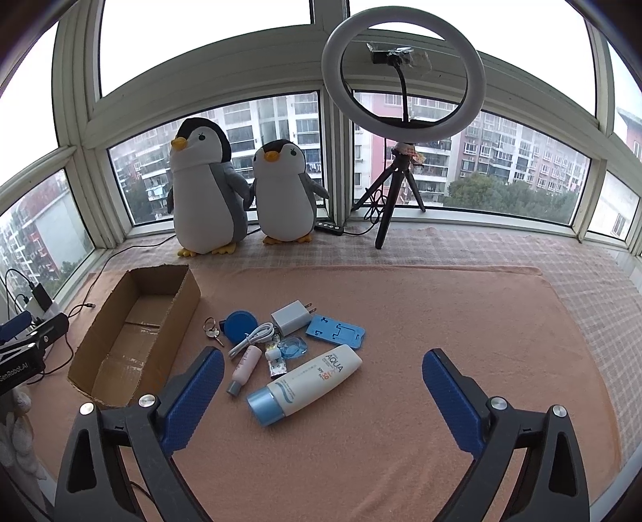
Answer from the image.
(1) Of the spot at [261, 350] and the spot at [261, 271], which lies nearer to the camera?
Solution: The closer one is the spot at [261, 350].
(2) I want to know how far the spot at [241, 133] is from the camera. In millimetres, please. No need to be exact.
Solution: 477 mm, roughly.
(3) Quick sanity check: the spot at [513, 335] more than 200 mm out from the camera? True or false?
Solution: True.
